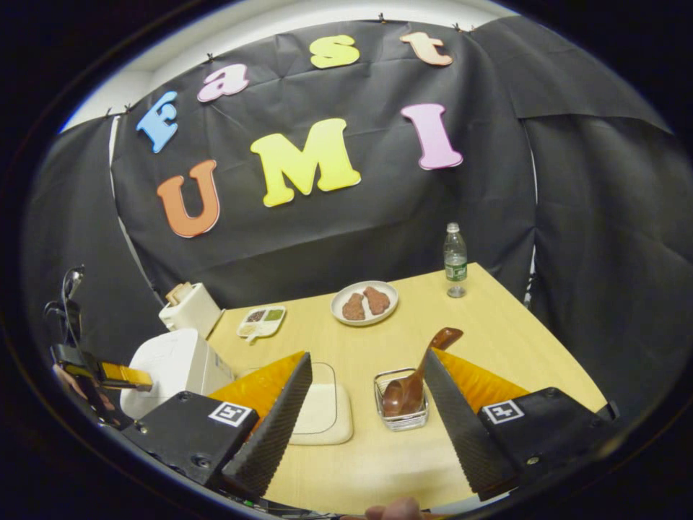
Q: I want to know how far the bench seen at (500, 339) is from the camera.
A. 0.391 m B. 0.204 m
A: A.
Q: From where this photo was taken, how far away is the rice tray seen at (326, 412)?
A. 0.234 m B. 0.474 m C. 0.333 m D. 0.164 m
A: C.
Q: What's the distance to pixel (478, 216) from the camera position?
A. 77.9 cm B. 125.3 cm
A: A.
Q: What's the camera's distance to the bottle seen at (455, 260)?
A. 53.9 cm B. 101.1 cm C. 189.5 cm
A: A.
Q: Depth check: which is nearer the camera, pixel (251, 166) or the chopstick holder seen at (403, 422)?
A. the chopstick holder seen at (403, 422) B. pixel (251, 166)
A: A.
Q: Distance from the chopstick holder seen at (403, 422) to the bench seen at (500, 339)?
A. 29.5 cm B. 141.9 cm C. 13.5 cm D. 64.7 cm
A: A.
